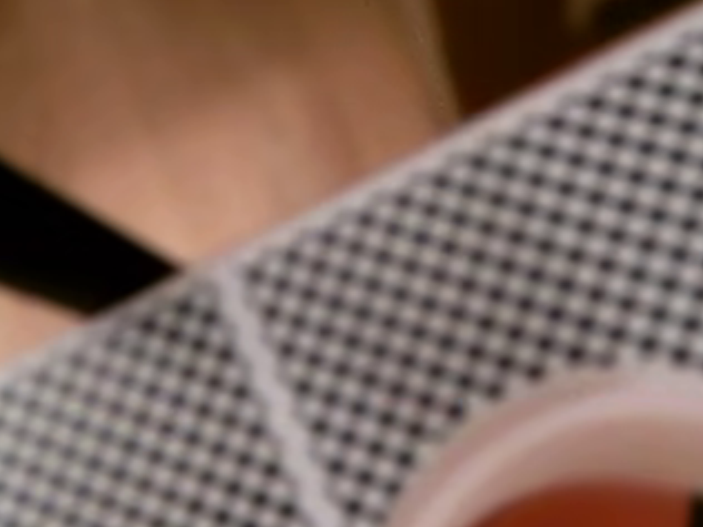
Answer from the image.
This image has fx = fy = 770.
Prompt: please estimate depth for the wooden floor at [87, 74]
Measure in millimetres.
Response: approximately 793 mm

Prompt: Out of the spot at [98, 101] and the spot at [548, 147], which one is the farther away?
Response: the spot at [98, 101]

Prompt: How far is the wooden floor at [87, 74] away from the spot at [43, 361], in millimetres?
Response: approximately 575 mm

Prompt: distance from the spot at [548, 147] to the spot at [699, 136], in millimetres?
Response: approximately 46 mm

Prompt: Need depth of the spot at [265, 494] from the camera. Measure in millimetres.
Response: approximately 238 mm

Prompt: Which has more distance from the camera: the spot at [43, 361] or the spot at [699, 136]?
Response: the spot at [43, 361]

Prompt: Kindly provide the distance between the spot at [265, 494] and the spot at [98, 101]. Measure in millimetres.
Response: approximately 619 mm

